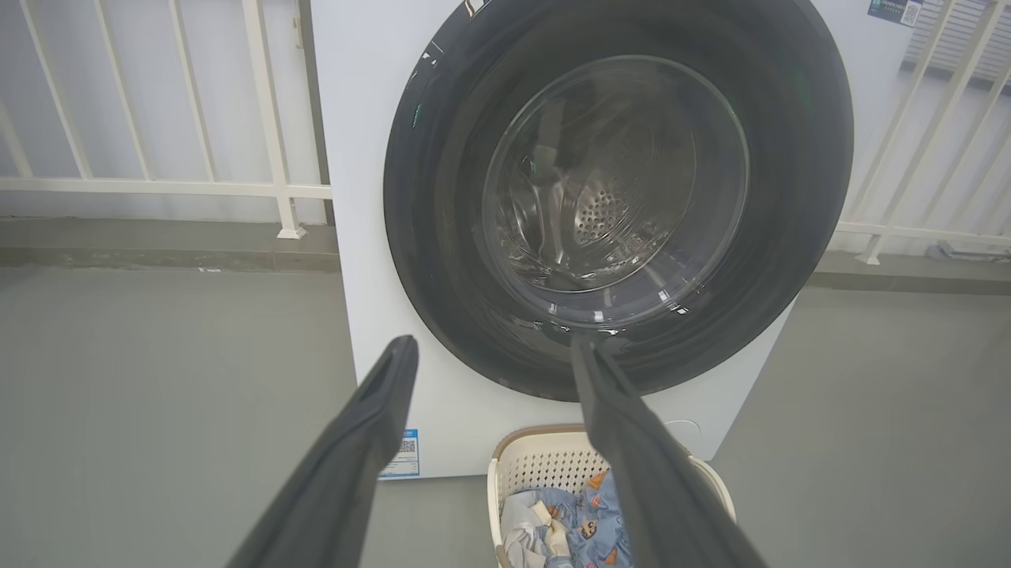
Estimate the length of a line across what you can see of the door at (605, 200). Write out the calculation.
Physical span ≈ 46.0 cm
Edge pixels: (384, 200), (843, 200)
Apparent span = 843 - 384 = 459 px
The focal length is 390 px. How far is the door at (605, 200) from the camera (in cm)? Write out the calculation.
Depth = focal length · physical span / apparent span = 390 · 46.0 / 459 = 39.1 cm
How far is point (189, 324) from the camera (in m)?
0.920
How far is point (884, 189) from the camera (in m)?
1.302
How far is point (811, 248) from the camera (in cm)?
41.8
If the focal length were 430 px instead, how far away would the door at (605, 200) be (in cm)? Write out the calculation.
Depth = focal length · physical span / apparent span = 430 · 46.0 / 459 = 43.1 cm
